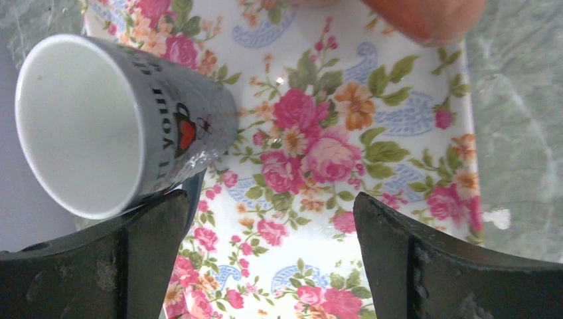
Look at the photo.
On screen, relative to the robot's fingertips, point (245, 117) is higher.
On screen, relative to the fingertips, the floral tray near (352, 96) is higher.
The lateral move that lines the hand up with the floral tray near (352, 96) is 4.5 cm right.
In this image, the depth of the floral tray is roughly 15.5 cm.
